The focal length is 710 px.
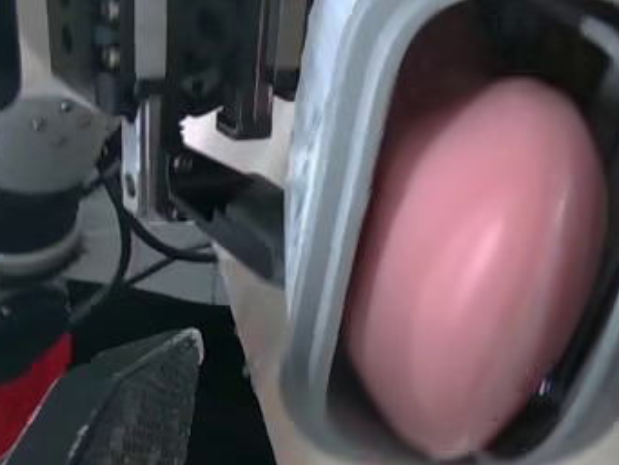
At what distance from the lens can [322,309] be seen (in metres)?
0.08

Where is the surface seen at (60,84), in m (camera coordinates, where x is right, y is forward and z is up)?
(-0.058, 0.177, 0.034)

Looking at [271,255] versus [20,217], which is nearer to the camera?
[271,255]

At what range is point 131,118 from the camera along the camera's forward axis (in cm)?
17.5

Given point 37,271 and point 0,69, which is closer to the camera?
point 0,69

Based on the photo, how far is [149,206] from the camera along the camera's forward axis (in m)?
0.18

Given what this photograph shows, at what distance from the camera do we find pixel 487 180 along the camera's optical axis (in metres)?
0.07

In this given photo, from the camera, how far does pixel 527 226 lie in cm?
6.7

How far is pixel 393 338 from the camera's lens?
7.7cm

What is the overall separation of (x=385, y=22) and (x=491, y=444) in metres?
0.05

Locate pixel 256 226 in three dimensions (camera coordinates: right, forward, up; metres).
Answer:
(-0.011, 0.158, 0.001)

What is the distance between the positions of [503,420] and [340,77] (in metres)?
0.04

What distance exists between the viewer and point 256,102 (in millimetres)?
186

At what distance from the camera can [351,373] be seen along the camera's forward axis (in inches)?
3.49

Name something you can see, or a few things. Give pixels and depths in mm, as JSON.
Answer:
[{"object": "pink soap bar", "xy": [474, 266], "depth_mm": 69}]

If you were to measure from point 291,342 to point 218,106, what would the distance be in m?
0.11

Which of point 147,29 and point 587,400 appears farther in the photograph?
point 147,29
